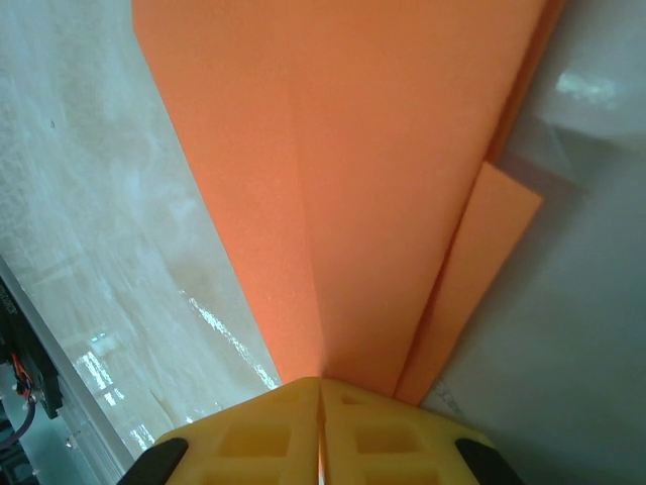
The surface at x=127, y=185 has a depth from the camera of 5.2 in.
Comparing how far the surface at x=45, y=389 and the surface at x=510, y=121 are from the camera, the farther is the surface at x=45, y=389.
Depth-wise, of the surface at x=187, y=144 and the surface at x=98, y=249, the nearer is the surface at x=187, y=144.
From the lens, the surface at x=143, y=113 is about 4.4 in away.
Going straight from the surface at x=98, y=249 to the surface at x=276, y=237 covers 4.7 in.
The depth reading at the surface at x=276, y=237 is 3.3 in.
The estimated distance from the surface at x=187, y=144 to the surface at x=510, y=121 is 2.9 in.
